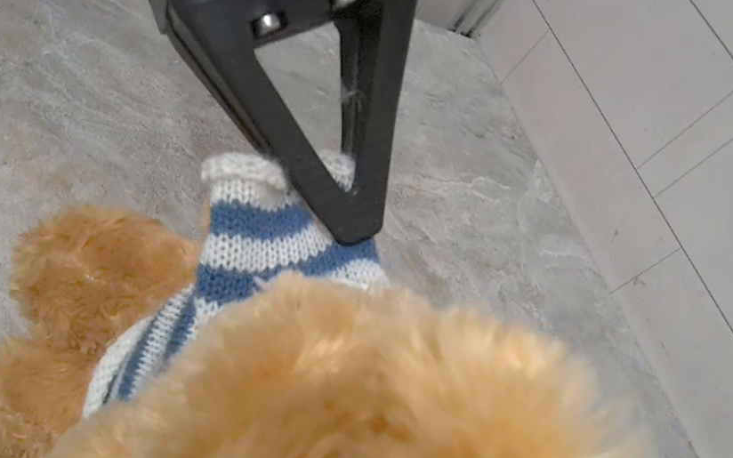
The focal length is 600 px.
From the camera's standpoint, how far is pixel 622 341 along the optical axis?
641mm

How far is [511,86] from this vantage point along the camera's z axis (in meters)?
0.85

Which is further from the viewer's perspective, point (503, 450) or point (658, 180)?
point (658, 180)

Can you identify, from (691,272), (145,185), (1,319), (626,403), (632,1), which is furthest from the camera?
(632,1)

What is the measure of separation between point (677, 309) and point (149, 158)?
55.0 cm

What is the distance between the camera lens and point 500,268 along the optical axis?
0.58m

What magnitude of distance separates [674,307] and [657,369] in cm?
6.4

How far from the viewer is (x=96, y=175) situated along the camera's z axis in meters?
0.38

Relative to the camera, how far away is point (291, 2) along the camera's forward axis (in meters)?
0.17

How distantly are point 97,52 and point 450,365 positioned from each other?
1.455 feet

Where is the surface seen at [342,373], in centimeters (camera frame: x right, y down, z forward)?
(-0.3, 1.7, 7.3)

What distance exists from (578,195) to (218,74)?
655mm

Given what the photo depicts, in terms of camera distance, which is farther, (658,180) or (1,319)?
(658,180)

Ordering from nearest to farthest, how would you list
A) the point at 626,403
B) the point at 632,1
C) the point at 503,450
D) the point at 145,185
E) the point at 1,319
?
the point at 503,450 < the point at 1,319 < the point at 145,185 < the point at 626,403 < the point at 632,1

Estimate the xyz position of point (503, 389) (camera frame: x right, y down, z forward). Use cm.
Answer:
(1.5, 1.7, 6.7)

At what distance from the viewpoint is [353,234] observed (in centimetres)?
19.6

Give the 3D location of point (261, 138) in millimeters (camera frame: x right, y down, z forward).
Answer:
(-33, -24, 189)

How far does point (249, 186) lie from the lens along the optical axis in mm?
187

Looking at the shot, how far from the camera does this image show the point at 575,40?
2.594 ft

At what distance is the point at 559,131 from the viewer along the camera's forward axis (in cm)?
78.9

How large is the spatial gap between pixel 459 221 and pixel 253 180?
42.1cm

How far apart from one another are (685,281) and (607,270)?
8.5 cm

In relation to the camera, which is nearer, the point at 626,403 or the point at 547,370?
the point at 547,370
